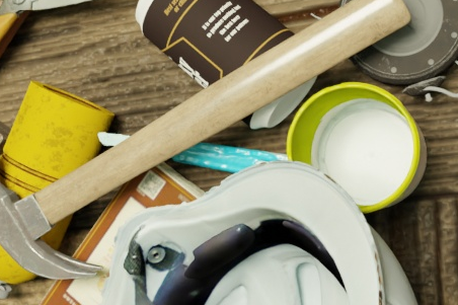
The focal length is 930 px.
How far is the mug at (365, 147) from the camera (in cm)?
62.5
